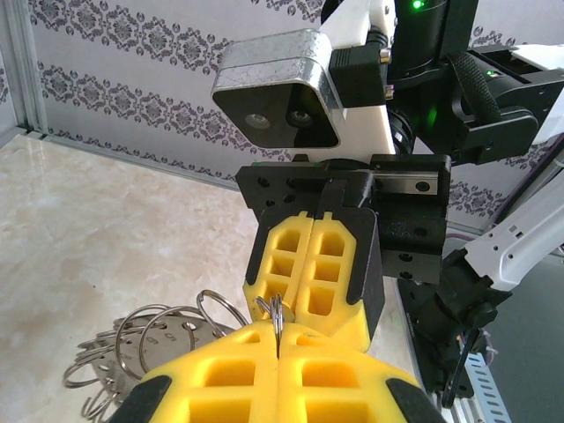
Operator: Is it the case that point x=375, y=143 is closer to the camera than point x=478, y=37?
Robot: yes
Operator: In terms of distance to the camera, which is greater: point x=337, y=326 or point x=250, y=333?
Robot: point x=337, y=326
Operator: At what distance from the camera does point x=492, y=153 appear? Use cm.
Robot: 21.7
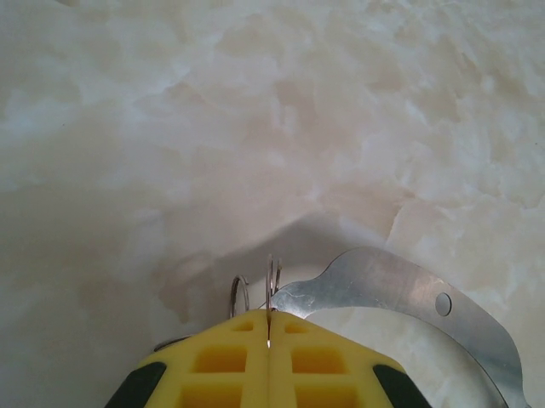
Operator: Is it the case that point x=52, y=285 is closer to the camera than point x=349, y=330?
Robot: yes
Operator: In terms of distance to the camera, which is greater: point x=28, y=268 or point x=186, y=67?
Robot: point x=186, y=67
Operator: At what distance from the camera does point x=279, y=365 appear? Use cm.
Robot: 6.4
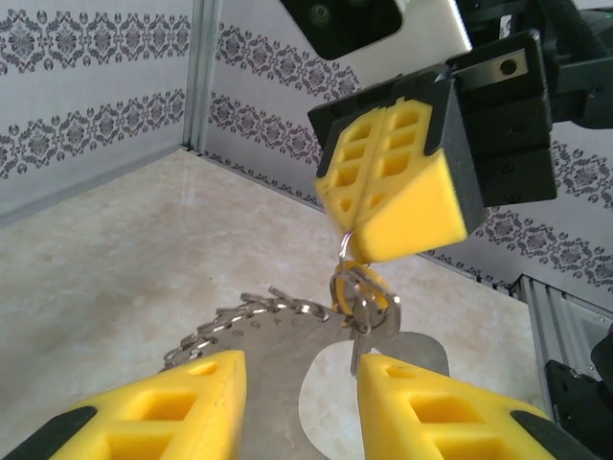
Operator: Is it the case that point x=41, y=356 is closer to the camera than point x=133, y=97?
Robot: yes
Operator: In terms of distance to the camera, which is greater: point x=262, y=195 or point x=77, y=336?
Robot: point x=262, y=195
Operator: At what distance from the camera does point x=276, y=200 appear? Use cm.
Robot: 70.1
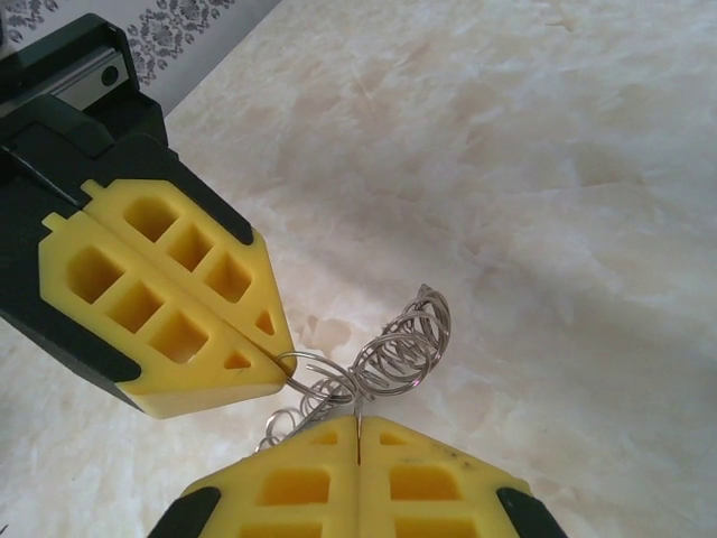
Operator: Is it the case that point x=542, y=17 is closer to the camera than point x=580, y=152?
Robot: no
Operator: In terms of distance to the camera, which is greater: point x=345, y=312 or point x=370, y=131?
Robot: point x=370, y=131
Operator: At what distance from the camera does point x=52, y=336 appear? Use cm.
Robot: 8.9
